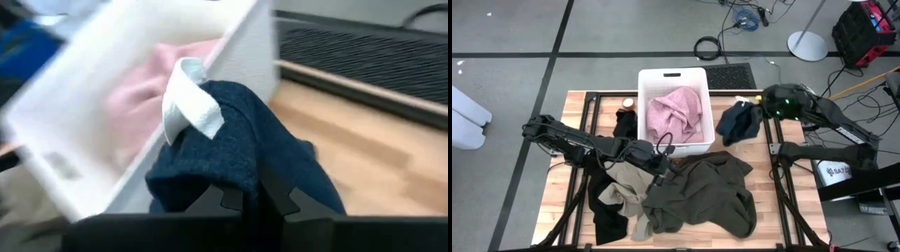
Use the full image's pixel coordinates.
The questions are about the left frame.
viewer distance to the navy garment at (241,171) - 0.080 m
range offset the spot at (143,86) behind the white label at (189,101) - 0.301 m
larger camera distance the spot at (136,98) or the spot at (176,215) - The spot at (136,98)
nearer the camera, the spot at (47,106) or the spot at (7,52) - The spot at (47,106)
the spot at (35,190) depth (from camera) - 0.443 m
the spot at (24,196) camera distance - 0.435 m
